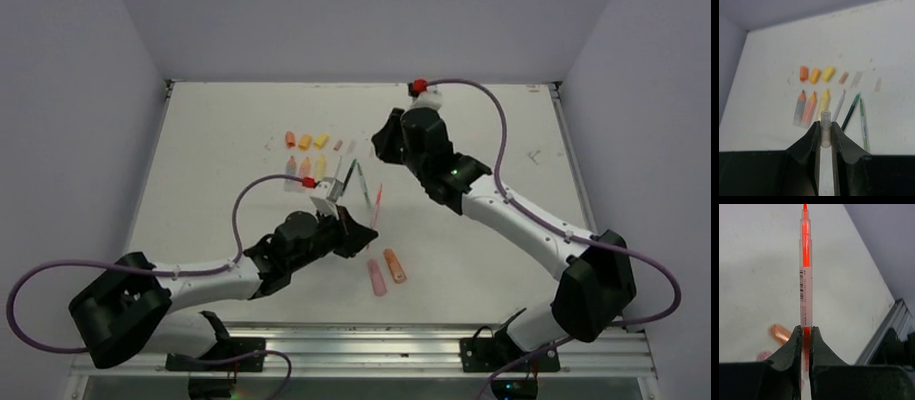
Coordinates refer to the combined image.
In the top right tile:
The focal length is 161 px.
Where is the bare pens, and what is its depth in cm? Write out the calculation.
Location: (809, 108)
Endpoints: (803, 127), (815, 92)
Size in pixels = sqrt((815 - 803)^2 + (127 - 92)^2) = 37 px
True size: about 10.0 cm
Distance = focal length * true size / size in pixels = 161 * 10.0 / 37 = 43.5 cm
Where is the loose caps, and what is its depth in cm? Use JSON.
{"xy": [814, 75], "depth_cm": 45.2}
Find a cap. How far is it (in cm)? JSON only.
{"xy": [826, 118], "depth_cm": 13.8}
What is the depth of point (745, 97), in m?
0.590
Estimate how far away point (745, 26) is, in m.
0.693
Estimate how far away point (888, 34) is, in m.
0.403
